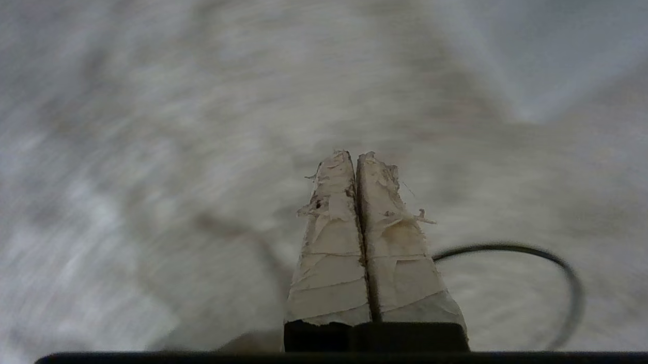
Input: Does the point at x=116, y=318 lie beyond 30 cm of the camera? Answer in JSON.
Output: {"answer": true}
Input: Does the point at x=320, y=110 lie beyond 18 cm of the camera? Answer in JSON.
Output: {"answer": true}
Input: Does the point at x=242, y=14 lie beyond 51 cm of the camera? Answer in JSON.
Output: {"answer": false}
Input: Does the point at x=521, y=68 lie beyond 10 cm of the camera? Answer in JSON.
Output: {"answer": true}
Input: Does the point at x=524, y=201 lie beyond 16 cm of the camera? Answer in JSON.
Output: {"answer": true}
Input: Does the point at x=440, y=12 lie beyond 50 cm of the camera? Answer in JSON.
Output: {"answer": false}
